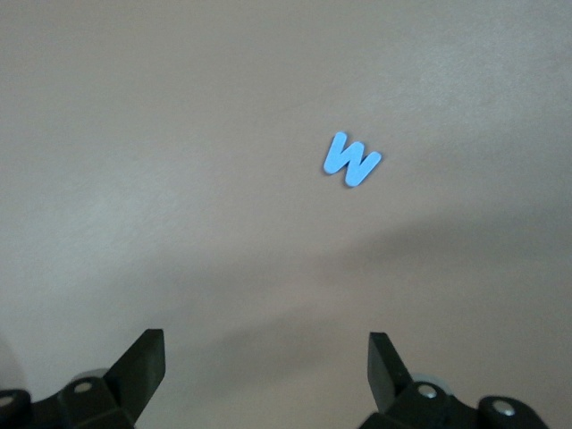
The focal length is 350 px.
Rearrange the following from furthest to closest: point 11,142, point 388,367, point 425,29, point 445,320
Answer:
1. point 11,142
2. point 445,320
3. point 425,29
4. point 388,367

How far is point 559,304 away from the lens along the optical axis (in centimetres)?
26.3

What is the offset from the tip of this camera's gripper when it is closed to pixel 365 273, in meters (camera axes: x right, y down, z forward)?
(0.071, -0.018, 0.112)

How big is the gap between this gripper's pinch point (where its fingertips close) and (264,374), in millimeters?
149

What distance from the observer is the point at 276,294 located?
286mm

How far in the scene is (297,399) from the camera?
29.4 centimetres

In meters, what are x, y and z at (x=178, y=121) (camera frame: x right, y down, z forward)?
(-0.089, -0.078, 0.279)

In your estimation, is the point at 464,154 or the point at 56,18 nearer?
the point at 464,154

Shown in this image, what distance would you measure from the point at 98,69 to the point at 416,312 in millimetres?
324

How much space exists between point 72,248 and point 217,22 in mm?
225

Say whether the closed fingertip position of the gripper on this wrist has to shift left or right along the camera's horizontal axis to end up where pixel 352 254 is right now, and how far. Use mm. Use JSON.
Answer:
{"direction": "right", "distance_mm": 61}

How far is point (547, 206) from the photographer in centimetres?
25.6

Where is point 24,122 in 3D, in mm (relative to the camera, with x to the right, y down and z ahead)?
(-225, -81, 293)

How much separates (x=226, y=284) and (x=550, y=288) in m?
0.25

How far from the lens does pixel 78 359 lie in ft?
1.02

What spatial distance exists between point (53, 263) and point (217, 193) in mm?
164

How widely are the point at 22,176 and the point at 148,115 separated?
0.13 meters

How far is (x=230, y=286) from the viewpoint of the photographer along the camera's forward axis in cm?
28.9

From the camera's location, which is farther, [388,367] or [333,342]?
[333,342]

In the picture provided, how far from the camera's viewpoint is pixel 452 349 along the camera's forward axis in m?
0.28

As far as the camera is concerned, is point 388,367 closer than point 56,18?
Yes

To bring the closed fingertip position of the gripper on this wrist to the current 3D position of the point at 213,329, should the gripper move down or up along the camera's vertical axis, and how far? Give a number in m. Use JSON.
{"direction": "down", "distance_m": 0.032}

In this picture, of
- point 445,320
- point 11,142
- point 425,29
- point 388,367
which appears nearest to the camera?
point 388,367

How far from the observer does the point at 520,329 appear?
0.27 meters

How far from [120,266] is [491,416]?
28.7cm

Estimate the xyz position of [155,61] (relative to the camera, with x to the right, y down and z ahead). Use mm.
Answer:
(-106, -126, 275)

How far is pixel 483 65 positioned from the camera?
0.25 meters
